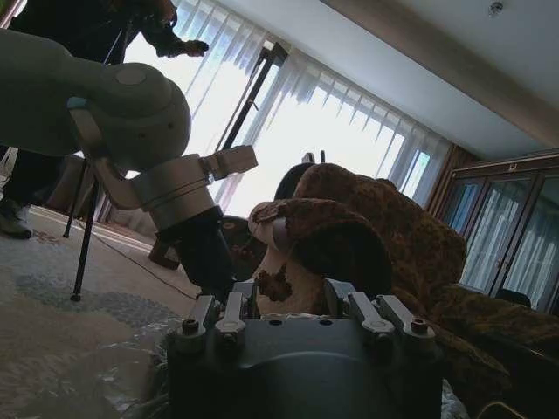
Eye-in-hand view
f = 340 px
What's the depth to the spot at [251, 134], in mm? ~3444 millimeters
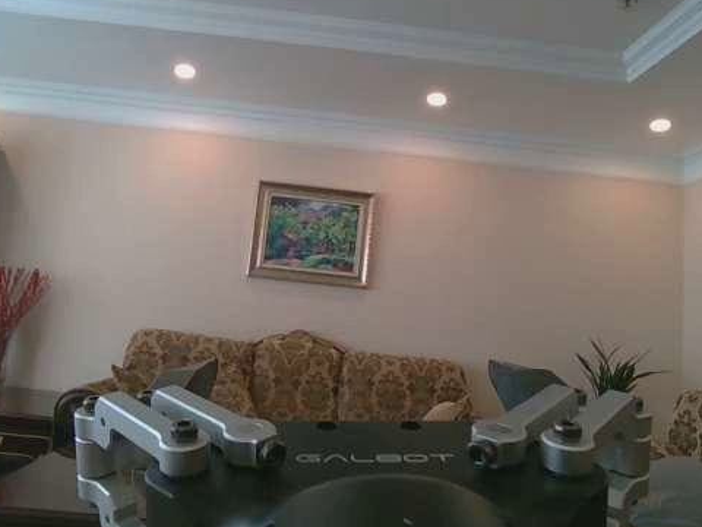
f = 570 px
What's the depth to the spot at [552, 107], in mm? ~3474 millimeters
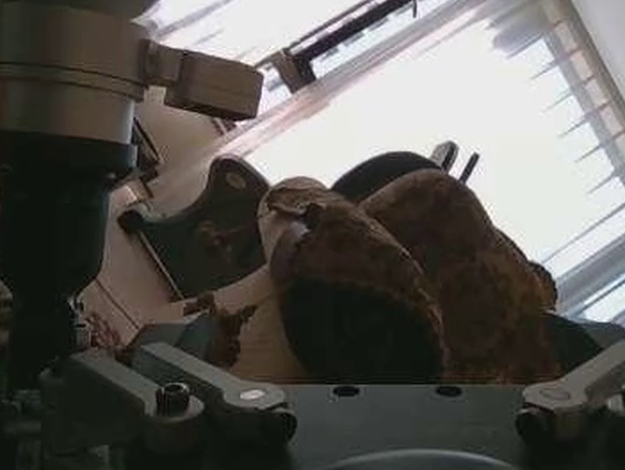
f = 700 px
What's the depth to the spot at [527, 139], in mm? ~3579 millimeters
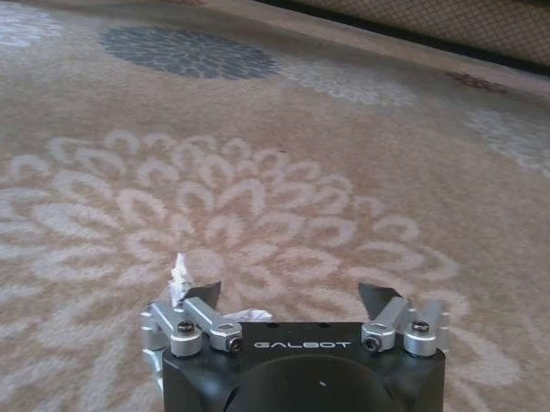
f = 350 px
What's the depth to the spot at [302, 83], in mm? ~699 millimeters
